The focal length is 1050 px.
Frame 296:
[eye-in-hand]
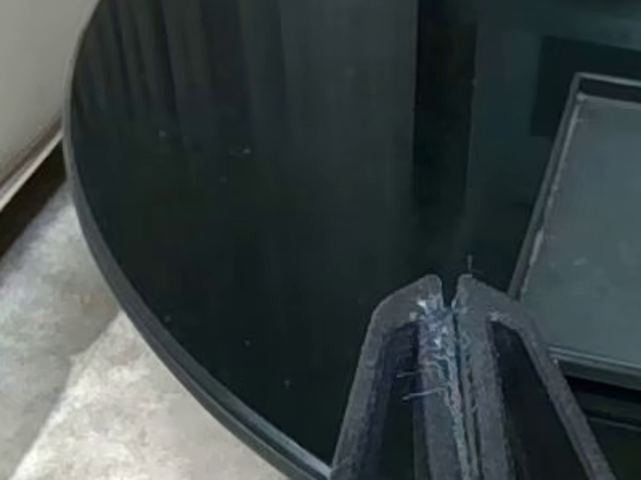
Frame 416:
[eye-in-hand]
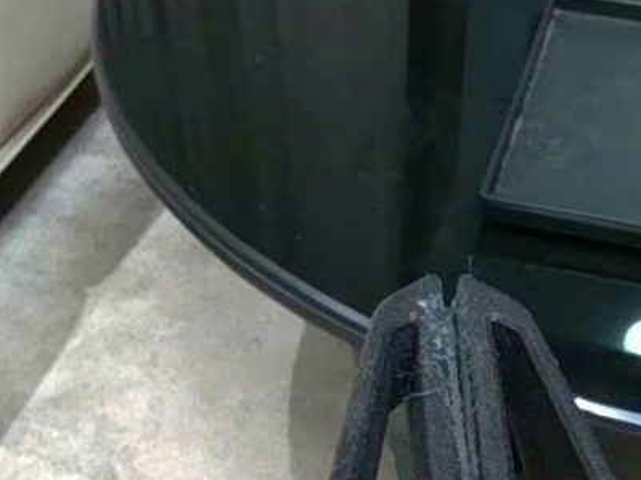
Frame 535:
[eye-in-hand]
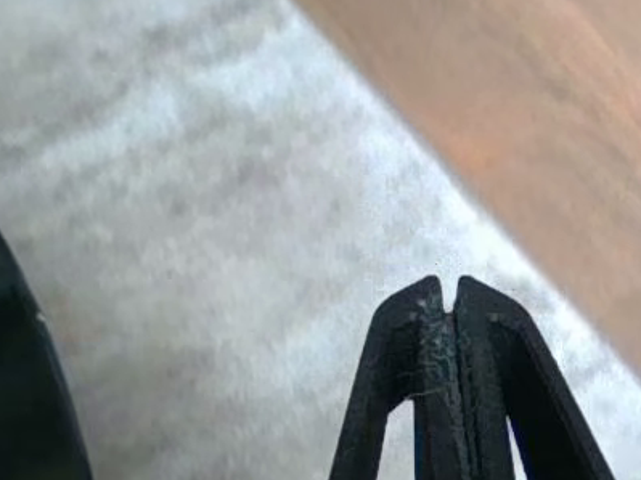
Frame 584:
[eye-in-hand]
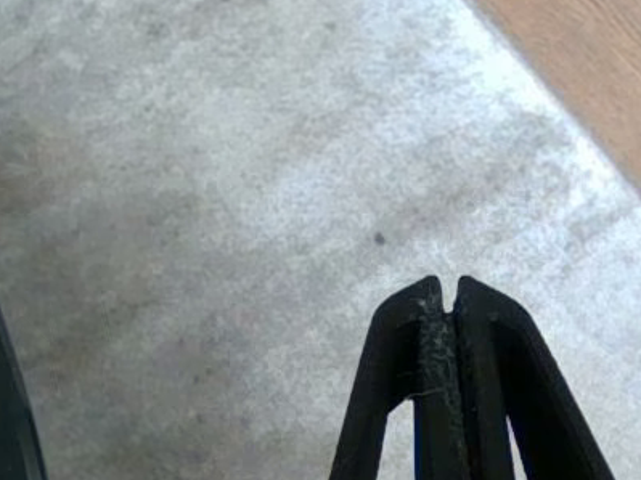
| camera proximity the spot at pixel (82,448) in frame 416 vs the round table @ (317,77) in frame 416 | the round table @ (317,77) in frame 416 |
